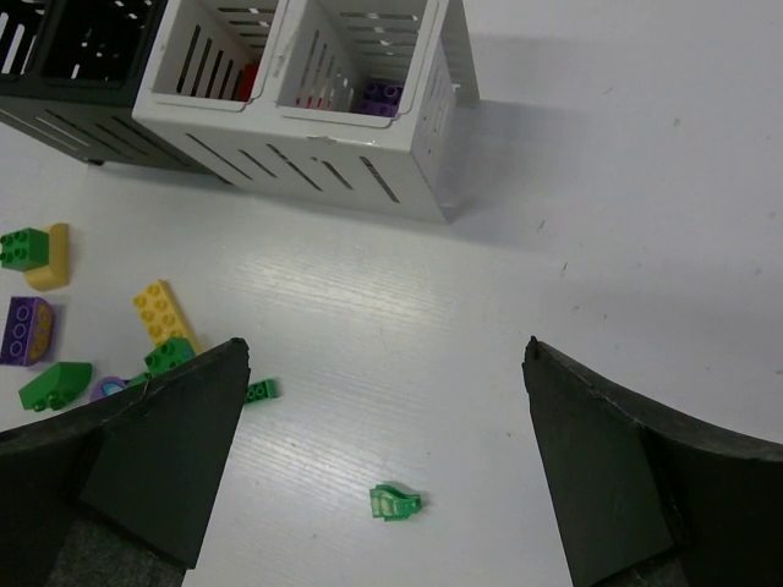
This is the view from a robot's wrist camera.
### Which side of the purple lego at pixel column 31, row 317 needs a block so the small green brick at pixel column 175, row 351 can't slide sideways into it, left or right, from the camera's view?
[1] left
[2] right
2

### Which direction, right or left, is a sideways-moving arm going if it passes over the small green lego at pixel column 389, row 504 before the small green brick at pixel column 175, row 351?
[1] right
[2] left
2

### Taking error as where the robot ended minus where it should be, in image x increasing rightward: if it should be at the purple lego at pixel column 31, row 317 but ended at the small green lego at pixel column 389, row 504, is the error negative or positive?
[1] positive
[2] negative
1

